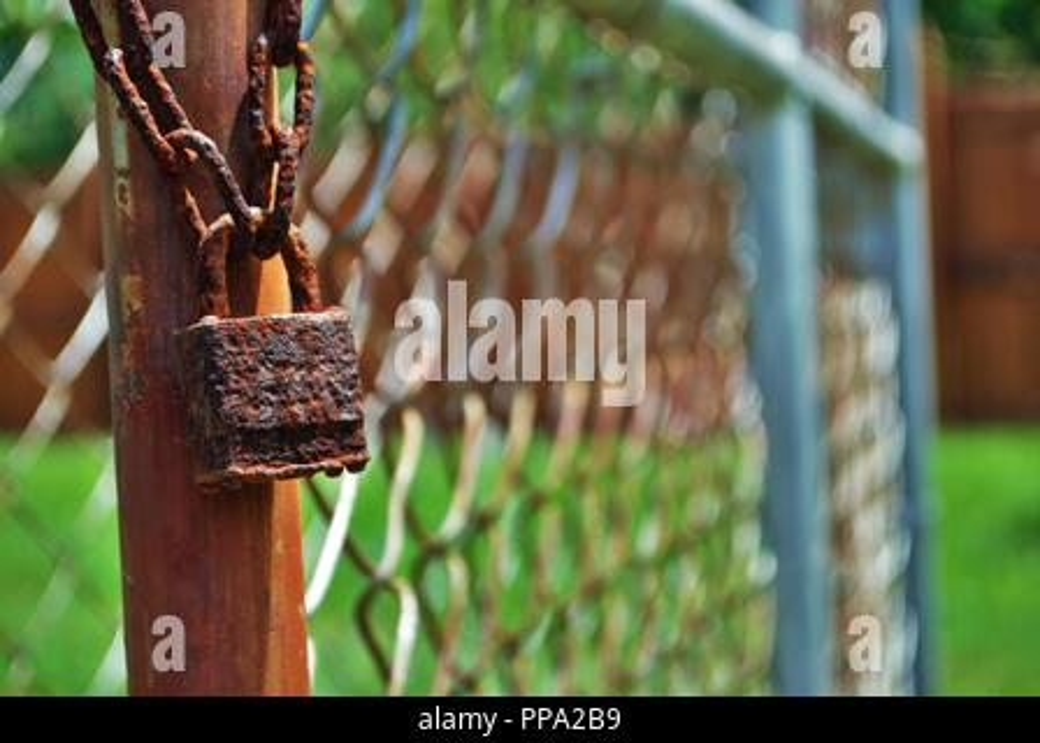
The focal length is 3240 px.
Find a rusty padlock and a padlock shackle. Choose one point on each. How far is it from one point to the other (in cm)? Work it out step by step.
Rusty padlock: at (270, 379), depth ≈ 73.3 cm
Padlock shackle: at (219, 270), depth ≈ 73.7 cm
Difference across the image ≈ 2.8 cm
Depth difference = 73.7 - 73.3 = 0.4 cm
Straight-line distance = sqrt(difference across the image^2 + depth difference^2) = sqrt(2.8^2 + 0.4^2) = 2.8 cm
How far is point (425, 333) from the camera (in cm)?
104.8
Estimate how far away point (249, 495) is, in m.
0.756
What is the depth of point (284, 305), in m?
0.762
